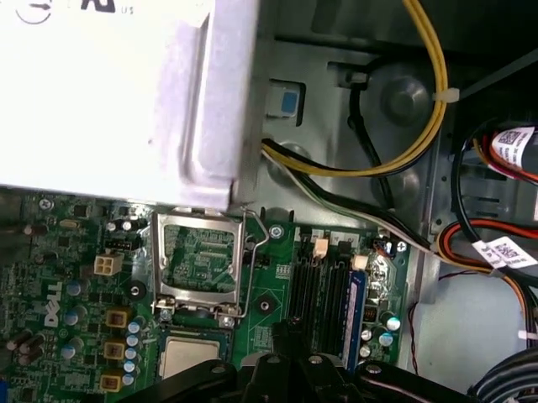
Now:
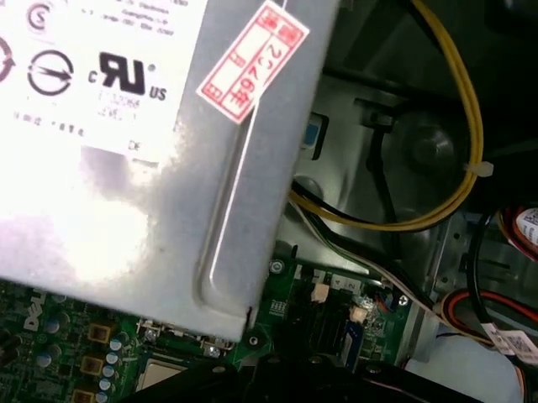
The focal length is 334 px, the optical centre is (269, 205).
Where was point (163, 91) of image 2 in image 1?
[131, 8]
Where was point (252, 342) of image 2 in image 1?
[263, 307]
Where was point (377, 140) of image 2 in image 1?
[355, 98]
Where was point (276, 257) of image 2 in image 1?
[274, 222]
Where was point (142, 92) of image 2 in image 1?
[113, 11]
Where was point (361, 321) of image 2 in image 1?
[363, 269]
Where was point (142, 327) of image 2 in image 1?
[156, 307]
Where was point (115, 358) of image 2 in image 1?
[135, 340]
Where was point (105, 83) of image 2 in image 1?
[82, 7]
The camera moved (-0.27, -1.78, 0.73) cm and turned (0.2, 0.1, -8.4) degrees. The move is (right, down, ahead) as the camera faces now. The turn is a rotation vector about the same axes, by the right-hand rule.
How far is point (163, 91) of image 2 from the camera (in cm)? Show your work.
Same point in image 1: (131, 8)
Lens distortion: small
With the camera's turn undone = (131, 8) rotated by (-0.2, -0.1, 8.4) degrees = (161, -9)
Shift in y = -9 - 91 = -100 px
Pixels from centre = -9 - 205 = -214 px
Depth = (focal length · move down - pixels from centre · move ahead) / shift = (334 · (-1.78) - (-214) · 0.73) / (-100) = (-594.52 - (-156.22)) / (-100) = -438.3 / (-100) = 4.4 cm
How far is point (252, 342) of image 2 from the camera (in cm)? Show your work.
Same point in image 1: (263, 307)
Lens distortion: small
With the camera's turn undone = (263, 307) rotated by (-0.2, -0.1, 8.4) degrees = (247, 306)
Shift in y = 306 - 342 = -36 px
Pixels from centre = 306 - 205 = 101 px
Depth = (focal length · move down - pixels from centre · move ahead) / shift = (334 · (-1.78) - 101 · 0.73) / (-36) = (-594.52 - 73.73) / (-36) = -668.25 / (-36) = 18.6 cm
